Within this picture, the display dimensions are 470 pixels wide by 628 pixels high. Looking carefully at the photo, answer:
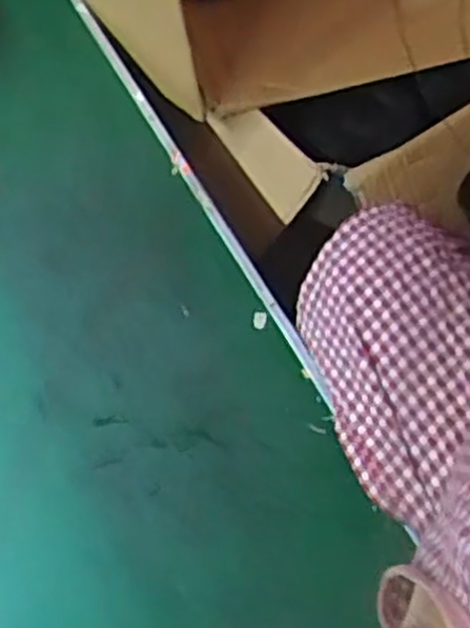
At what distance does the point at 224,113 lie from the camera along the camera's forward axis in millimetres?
783

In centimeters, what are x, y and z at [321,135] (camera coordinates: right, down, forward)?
(8.7, -18.2, 81.1)

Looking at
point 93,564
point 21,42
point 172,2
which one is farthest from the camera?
point 21,42

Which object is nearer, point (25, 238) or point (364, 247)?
point (364, 247)

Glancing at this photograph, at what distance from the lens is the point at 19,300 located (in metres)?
0.66

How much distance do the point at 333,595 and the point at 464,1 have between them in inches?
24.56

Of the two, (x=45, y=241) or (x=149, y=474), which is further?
(x=45, y=241)

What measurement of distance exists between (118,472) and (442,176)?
43.8 cm

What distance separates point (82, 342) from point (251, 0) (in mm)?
427

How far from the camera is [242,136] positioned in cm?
79.4

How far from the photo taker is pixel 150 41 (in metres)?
0.73

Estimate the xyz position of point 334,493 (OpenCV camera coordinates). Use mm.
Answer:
(71, 128, 599)

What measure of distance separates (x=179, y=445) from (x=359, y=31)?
48.6 cm

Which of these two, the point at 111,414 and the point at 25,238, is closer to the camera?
the point at 111,414

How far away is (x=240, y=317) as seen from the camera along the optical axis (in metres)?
0.67

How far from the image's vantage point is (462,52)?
2.762 feet

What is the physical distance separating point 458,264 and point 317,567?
0.783 ft

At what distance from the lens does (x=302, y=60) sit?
81.2 centimetres

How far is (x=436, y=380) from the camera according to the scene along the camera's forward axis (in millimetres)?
564

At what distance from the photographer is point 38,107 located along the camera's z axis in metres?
0.74

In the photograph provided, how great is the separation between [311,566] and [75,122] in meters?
0.44

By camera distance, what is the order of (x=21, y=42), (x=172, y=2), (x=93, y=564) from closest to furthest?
(x=93, y=564) < (x=172, y=2) < (x=21, y=42)

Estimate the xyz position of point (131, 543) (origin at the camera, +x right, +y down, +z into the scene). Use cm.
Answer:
(-7.5, 16.3, 58.7)
